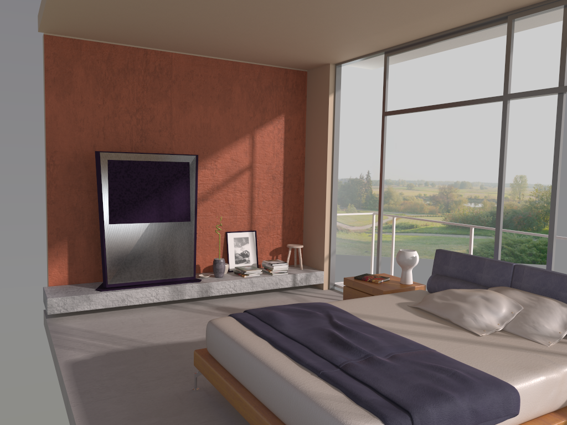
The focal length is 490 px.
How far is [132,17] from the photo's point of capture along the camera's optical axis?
4.86 m

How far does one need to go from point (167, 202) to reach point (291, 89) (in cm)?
254

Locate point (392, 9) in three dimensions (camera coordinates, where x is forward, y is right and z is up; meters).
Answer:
(4.44, 0.99, 1.84)

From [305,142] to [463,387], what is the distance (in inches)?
205

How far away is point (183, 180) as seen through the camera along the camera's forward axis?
6008mm

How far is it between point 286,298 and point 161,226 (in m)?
1.88

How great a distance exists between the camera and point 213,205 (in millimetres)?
6670

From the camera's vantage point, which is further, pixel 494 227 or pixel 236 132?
pixel 494 227

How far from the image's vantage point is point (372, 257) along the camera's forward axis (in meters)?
7.39

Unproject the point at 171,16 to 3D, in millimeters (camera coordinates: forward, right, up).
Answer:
(4813, -1099, 1919)

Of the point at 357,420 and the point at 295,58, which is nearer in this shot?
the point at 357,420

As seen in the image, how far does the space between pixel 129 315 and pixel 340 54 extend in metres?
4.06

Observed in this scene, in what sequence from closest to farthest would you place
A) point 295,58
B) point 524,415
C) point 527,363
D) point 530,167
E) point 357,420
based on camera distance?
1. point 357,420
2. point 524,415
3. point 527,363
4. point 295,58
5. point 530,167

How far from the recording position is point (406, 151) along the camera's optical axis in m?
23.0

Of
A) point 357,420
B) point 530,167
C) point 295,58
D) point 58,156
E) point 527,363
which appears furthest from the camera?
point 530,167

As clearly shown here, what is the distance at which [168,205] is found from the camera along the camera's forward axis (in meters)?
5.92

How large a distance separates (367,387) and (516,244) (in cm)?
2247

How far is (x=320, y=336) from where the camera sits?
322 cm

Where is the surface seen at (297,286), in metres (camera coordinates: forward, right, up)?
(6.76, 0.19, -1.02)

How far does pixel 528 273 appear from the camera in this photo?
389cm

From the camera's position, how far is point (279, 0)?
429cm

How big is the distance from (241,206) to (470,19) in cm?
369

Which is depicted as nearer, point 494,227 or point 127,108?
point 127,108
